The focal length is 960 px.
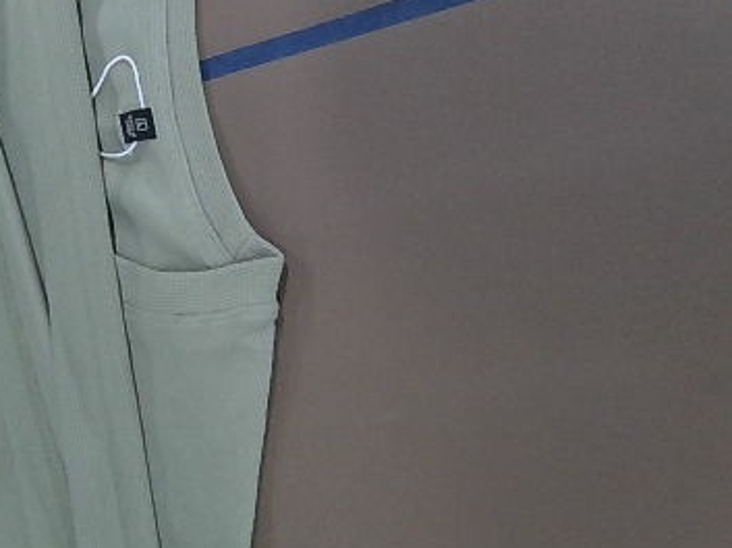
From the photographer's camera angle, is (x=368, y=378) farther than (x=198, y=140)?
No

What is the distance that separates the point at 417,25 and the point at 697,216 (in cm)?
13.1

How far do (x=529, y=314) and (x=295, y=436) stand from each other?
108 mm

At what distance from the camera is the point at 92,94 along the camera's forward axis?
0.435 meters

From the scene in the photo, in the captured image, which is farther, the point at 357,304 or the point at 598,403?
the point at 357,304

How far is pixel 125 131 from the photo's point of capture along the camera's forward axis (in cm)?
42.1

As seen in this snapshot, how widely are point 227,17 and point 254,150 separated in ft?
0.201

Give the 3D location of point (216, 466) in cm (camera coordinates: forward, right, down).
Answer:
(39.9, -6.2, 7.9)

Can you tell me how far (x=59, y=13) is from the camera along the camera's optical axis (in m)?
0.442

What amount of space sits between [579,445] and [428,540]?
0.225 ft

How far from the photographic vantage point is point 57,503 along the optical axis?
0.423 meters

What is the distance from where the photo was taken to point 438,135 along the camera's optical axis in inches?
14.88

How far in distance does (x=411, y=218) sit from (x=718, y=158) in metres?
0.114

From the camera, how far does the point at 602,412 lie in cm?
35.2

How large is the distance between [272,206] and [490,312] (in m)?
0.102

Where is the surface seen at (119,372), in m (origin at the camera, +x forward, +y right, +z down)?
(0.417, -0.108, 0.043)

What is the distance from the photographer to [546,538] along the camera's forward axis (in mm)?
356

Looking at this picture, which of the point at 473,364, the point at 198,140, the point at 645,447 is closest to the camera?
the point at 645,447

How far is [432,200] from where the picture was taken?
1.238 ft

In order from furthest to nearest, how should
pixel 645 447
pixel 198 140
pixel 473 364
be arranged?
pixel 198 140, pixel 473 364, pixel 645 447

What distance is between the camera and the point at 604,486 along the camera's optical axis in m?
0.350

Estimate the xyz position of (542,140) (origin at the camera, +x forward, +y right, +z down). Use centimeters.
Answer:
(36.4, 6.7, -5.1)

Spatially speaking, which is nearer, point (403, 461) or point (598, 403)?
point (598, 403)
